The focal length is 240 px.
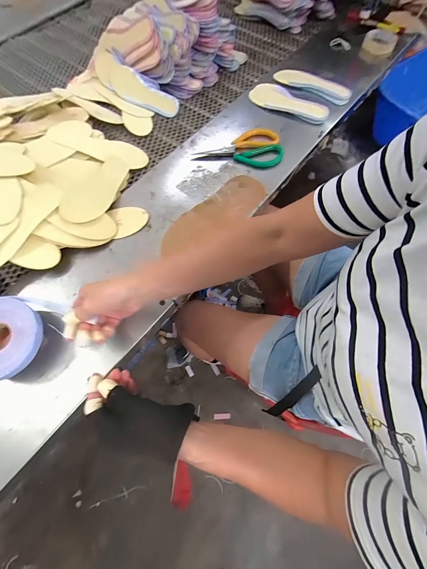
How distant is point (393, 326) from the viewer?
0.205 meters

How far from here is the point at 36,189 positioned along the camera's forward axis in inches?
16.19

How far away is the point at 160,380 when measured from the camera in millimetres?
1022

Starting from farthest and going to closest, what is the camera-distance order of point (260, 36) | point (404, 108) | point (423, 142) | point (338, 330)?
1. point (404, 108)
2. point (260, 36)
3. point (338, 330)
4. point (423, 142)

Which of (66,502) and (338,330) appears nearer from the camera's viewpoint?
(338,330)

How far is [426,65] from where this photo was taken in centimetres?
82.5

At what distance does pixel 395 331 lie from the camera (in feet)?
0.667

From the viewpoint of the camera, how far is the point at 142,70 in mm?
599

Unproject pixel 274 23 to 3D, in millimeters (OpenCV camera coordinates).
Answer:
(175, -749, 686)

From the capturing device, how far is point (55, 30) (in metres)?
0.723

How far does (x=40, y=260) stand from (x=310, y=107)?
658 mm

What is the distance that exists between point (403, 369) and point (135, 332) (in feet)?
1.217

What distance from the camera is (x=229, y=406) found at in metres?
0.980

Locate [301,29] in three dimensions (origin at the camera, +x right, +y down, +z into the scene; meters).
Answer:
(0.262, -0.758, 0.711)

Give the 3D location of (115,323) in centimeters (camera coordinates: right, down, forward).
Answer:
(-14.8, 5.9, 36.0)

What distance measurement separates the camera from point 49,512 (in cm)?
84.3

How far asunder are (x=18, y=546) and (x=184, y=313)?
1072 mm

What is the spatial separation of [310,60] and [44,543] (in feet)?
5.641

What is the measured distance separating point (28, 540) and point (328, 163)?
2.189 metres

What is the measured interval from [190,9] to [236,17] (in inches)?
11.81

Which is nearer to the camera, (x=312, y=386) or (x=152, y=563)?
(x=312, y=386)

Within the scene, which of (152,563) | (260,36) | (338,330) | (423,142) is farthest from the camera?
(152,563)

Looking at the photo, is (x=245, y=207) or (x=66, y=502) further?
(x=66, y=502)
